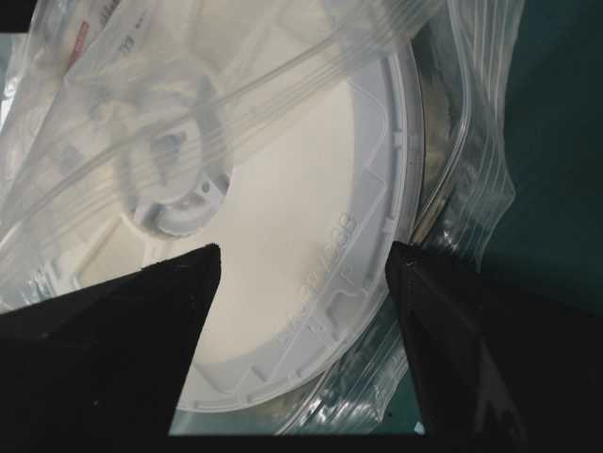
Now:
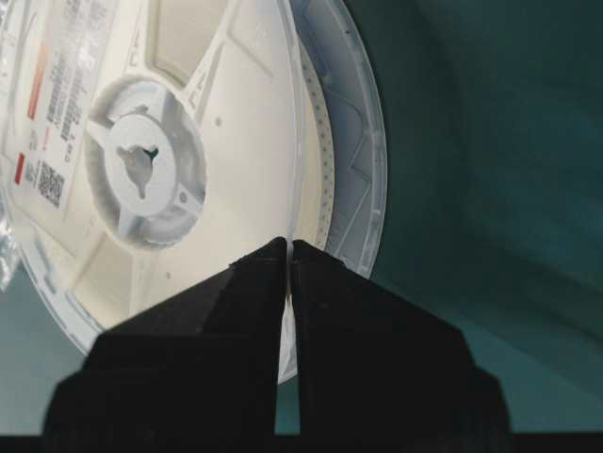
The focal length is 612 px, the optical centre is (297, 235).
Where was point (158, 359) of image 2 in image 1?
on the gripper
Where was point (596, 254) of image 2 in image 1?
out of view
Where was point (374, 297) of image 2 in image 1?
on the gripper
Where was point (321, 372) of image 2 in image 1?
on the gripper
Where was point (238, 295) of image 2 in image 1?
on the gripper
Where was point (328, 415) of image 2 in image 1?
on the gripper
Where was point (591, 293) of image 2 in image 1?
out of view
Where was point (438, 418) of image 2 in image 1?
on the gripper
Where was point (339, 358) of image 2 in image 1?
on the gripper
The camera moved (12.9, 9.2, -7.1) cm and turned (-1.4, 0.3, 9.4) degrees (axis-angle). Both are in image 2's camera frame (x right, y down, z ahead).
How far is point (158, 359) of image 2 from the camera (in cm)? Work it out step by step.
Same point in image 1: it moves with the camera, so can't triangulate
Estimated depth ≈ 8.1 cm
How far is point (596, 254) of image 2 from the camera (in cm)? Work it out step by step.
Same point in image 1: out of view, so can't triangulate
Estimated depth ≈ 13.9 cm
